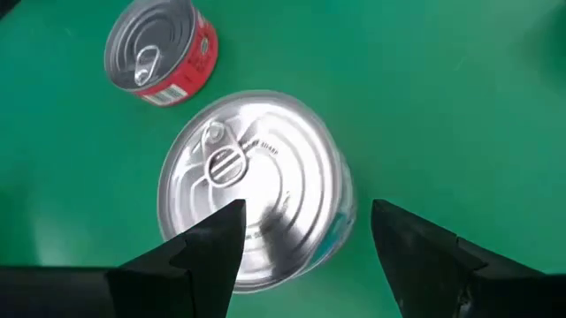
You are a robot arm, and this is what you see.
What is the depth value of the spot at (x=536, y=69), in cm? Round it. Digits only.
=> 15
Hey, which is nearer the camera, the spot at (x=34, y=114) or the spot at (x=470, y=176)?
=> spot at (x=470, y=176)
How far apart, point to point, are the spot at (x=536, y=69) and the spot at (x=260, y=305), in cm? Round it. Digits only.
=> 20
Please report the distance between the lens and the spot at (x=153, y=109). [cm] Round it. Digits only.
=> 24
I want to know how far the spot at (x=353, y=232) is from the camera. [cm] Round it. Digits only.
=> 16
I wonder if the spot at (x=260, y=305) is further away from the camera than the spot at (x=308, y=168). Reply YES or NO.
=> YES.
